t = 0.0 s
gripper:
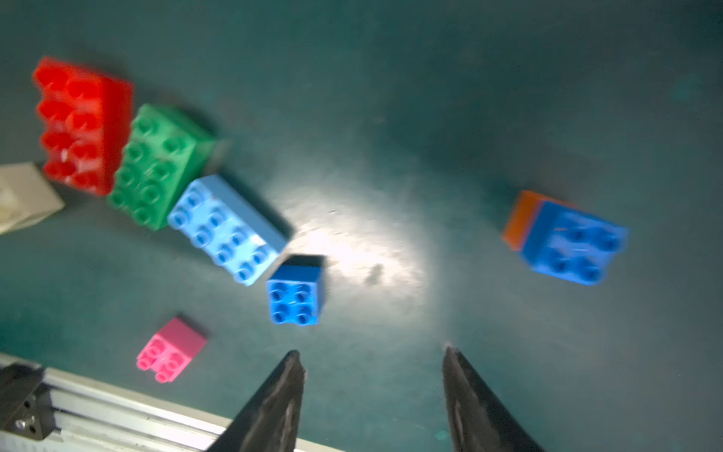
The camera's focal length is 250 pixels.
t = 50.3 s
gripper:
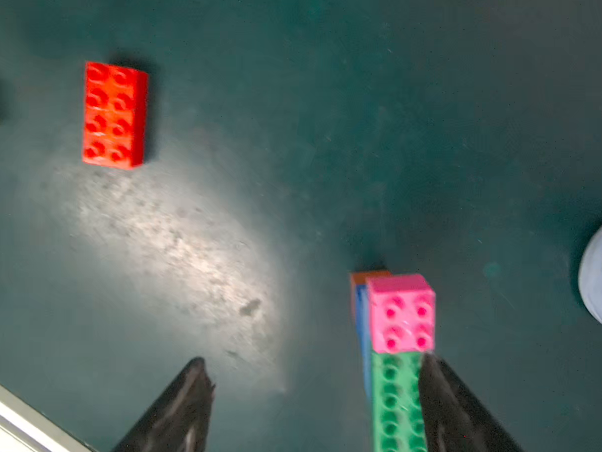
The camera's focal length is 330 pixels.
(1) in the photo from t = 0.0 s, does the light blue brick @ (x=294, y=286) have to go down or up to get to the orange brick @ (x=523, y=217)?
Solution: Up
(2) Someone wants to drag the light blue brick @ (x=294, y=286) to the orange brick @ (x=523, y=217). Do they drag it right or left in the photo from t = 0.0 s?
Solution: Right
